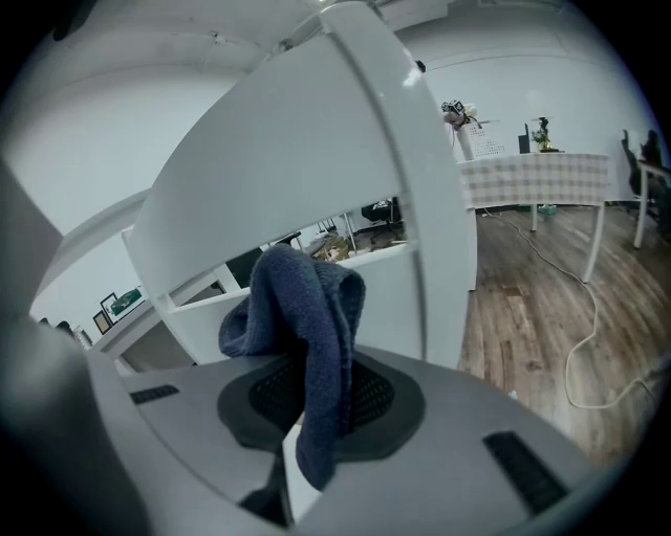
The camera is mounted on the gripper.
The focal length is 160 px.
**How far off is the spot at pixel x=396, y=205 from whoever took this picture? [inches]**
approx. 71.5 inches

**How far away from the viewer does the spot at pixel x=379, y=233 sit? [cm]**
approx. 222.8 centimetres

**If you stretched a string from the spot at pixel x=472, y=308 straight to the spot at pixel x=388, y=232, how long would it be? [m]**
approx. 1.615 metres

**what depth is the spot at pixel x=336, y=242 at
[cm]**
approx. 194.3 centimetres

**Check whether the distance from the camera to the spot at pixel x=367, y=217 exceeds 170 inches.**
no

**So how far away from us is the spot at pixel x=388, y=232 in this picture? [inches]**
approx. 83.8 inches

